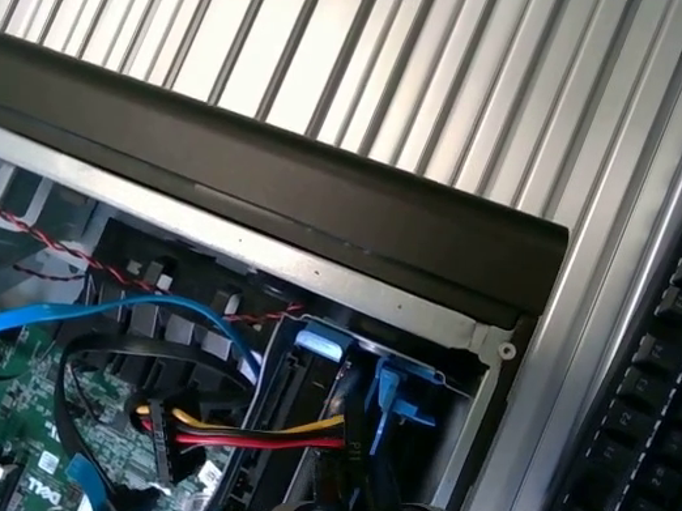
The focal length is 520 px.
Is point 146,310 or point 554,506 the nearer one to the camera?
point 146,310

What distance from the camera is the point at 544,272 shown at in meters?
0.15

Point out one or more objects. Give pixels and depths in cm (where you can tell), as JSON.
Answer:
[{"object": "disk", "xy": [399, 397], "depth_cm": 19.1}, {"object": "case wall", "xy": [325, 208], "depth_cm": 16.5}, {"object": "power cable", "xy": [267, 437]}]

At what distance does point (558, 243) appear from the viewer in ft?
0.51

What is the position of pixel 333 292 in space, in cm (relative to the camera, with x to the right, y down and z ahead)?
(-0.2, 1.2, 16.1)

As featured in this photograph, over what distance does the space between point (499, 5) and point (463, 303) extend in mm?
273

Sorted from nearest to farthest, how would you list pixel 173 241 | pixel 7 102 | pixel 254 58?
pixel 7 102
pixel 173 241
pixel 254 58

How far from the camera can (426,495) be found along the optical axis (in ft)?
0.62

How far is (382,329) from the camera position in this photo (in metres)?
0.17

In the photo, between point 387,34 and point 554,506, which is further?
point 387,34

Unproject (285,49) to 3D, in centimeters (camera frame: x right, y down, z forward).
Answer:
(-4.0, -14.7, 37.0)

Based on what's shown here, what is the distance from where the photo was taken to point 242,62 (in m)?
0.37

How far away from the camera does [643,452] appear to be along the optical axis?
0.868 feet

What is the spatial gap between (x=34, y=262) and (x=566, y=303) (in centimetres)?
30.0

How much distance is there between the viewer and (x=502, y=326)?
0.501 ft

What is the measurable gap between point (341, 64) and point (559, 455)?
0.937 feet

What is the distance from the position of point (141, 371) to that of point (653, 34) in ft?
1.18

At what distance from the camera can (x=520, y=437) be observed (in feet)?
1.00
